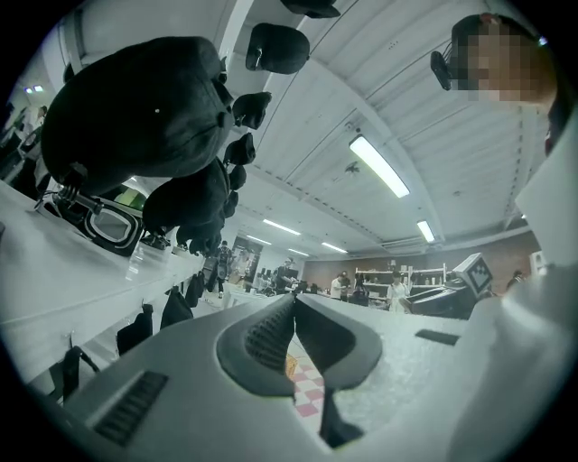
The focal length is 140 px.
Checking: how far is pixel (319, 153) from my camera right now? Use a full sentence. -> The range from the camera to pixel (319, 153) is 1.86 m.
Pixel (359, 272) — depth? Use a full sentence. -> Relative to the camera, pixel (359, 272) sits at a depth of 4.47 m.
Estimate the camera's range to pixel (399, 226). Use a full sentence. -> The range from the camera to pixel (399, 226) is 3.01 m.
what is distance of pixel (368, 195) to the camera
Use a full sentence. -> The range from the camera to pixel (368, 195) is 2.39 m.
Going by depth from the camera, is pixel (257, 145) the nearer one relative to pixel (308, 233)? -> Yes
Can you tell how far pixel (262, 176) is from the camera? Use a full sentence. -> Pixel (262, 176) sits 2.43 m from the camera.
